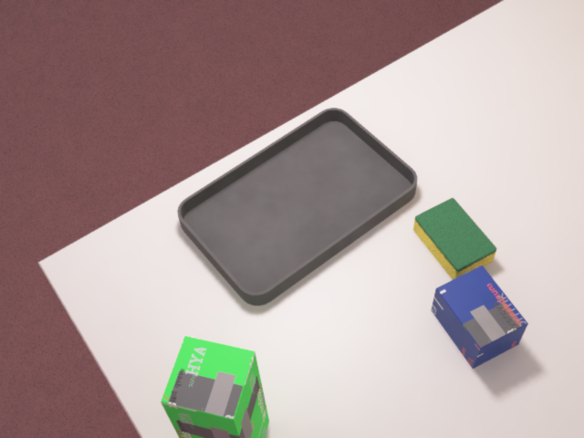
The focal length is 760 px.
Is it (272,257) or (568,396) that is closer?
(568,396)

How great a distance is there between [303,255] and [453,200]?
0.215 m

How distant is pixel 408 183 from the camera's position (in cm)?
108.3

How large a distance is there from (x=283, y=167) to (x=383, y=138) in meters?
0.157

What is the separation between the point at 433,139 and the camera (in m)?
1.130

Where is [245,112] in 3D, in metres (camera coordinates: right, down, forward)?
(-0.137, -0.309, 2.214)

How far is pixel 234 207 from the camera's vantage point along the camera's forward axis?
42.29 inches

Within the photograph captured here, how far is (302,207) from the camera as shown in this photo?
42.07 inches

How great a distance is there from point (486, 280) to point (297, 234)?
26.2 cm

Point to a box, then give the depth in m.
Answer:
[478,317], 0.900 m

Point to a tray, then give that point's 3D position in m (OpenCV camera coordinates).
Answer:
[296, 204], at (0.006, -0.020, 1.072)

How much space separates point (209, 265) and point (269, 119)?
1222 mm

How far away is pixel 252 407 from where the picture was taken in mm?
777

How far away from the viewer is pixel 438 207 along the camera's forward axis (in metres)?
1.022

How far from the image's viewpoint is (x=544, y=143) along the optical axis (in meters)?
1.116

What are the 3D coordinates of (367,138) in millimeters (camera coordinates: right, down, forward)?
(110, -118, 1116)

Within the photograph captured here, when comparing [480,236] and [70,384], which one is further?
[70,384]

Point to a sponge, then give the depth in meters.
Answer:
(453, 238), 0.993 meters

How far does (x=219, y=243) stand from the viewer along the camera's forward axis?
1.042 m

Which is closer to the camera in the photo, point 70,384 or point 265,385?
point 265,385
